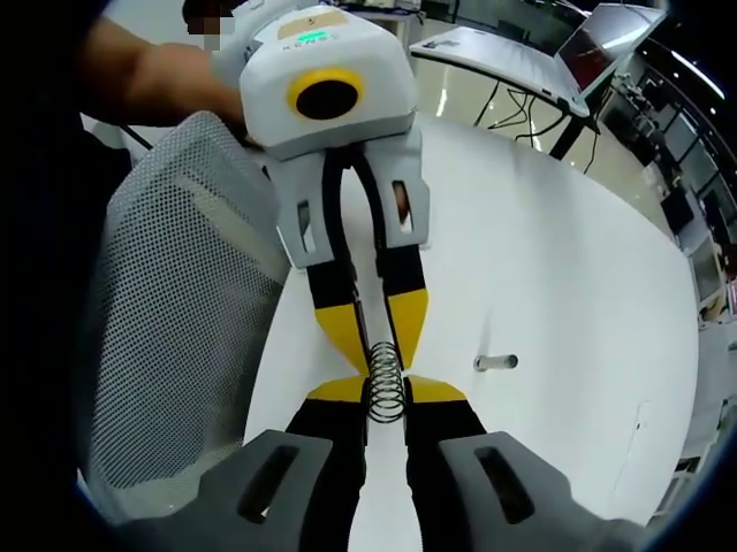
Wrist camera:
Estimate how far pixel (461, 306) lies from pixel (443, 208) in the physical scene. Use centimeters.
=> 12.0 centimetres
Depth estimate for pixel (310, 377), please. Use centimeters.
=> 20.4 centimetres
Does pixel (443, 208) sit beyond the 12 centimetres mark from the camera? Answer yes or no.
=> Yes
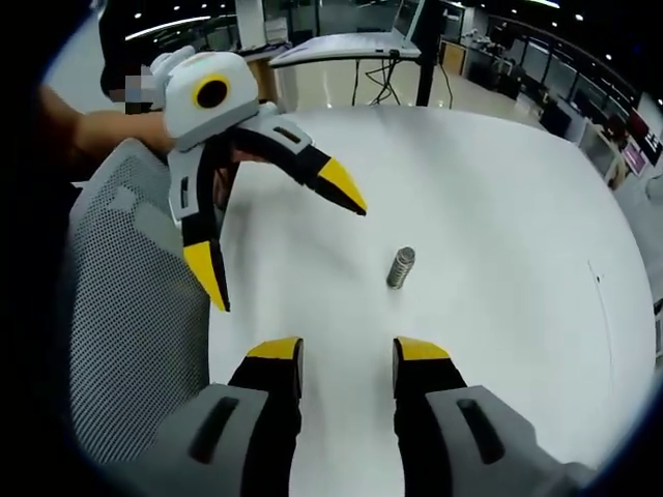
Estimate how far pixel (367, 287) lies from pixel (257, 286) in the physical scene. Use centimeters.
=> 11.0 centimetres
Depth estimate for pixel (477, 312), please. Use centimeters.
=> 18.4 centimetres
Does pixel (367, 287) sit beyond the 49 centimetres mark from the camera? Answer yes or no.
=> No
